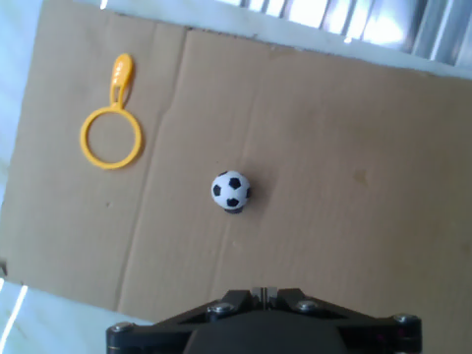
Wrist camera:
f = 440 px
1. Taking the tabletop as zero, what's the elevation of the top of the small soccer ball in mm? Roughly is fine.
Its top is 41 mm up.
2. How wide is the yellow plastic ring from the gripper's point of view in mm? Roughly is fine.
I'd say 62 mm.
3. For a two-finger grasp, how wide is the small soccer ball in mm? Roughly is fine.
It measures about 33 mm.
